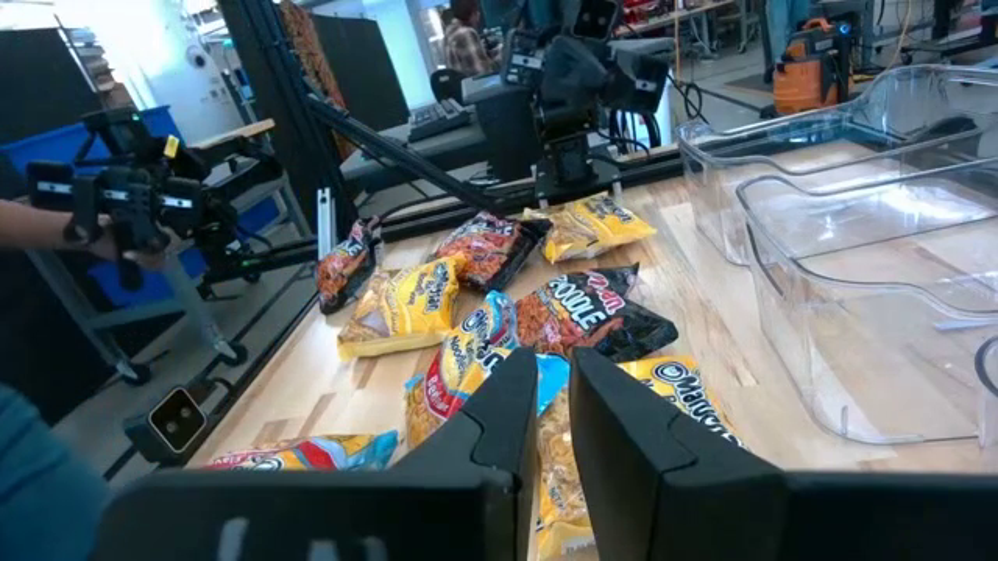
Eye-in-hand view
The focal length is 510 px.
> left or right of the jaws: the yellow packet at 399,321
Left.
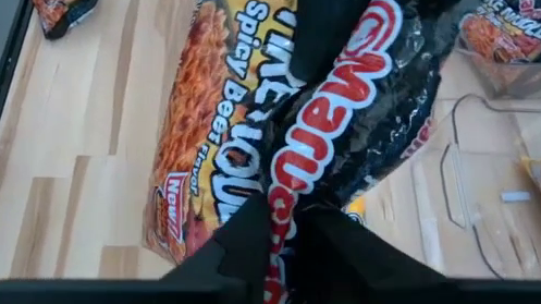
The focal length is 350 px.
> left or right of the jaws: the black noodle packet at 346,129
Right.
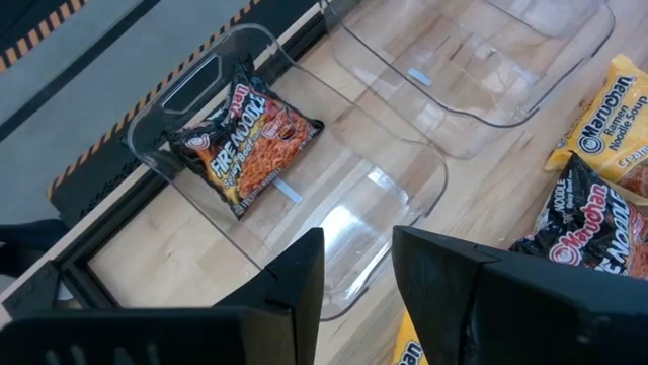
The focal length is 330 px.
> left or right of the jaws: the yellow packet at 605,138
Right.
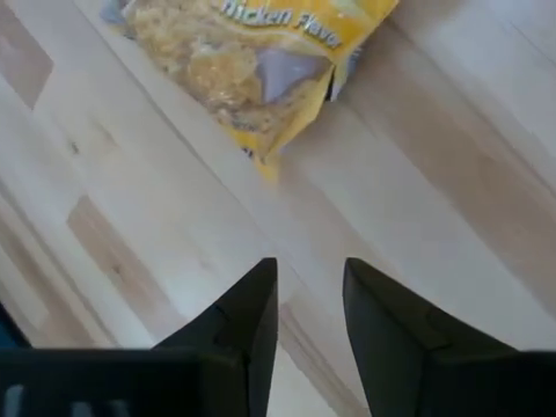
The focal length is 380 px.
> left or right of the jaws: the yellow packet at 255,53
Left.
